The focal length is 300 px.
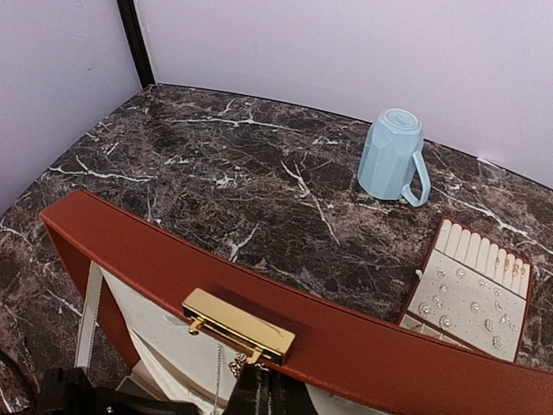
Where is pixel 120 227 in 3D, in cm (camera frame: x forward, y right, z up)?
(11.3, -6.1, -0.8)

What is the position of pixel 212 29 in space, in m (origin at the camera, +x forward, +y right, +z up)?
(0.550, -0.119, 0.383)

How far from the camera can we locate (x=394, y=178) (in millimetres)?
365

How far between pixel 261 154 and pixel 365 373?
1.394ft

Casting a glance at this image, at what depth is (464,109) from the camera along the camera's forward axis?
1.416 feet

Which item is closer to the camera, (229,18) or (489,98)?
(489,98)

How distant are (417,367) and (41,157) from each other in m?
0.737

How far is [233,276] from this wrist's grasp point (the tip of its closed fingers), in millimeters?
32

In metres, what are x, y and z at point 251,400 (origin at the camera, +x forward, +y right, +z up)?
(0.062, -0.004, -0.047)

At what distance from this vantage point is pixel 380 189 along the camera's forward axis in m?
0.385

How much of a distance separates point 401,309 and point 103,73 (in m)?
0.779

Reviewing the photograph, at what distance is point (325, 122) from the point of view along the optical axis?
52.7 cm

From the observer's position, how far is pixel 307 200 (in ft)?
1.329

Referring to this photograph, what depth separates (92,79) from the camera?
0.585 metres

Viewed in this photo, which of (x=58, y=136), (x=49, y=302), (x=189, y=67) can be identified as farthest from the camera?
(x=189, y=67)

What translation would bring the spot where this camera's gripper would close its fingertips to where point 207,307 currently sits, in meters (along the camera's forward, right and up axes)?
(-0.011, -0.018, 0.023)

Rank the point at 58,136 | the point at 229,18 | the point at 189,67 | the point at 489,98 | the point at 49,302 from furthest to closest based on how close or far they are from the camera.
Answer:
the point at 189,67
the point at 58,136
the point at 229,18
the point at 489,98
the point at 49,302

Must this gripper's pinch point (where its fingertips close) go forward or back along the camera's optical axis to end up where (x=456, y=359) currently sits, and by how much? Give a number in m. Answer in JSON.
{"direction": "back", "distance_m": 0.017}

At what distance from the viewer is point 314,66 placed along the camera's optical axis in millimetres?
520

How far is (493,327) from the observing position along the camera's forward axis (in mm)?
240

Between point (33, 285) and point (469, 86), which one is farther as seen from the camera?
point (469, 86)

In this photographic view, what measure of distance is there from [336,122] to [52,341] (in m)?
0.571

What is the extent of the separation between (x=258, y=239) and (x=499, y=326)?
311 mm

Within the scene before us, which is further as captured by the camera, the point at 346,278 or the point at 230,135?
the point at 230,135

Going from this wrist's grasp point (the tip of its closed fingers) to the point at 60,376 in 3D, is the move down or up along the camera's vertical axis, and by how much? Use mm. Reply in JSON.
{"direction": "down", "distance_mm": 63}

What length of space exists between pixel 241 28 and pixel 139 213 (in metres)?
0.412

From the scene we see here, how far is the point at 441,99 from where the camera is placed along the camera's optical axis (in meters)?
0.444
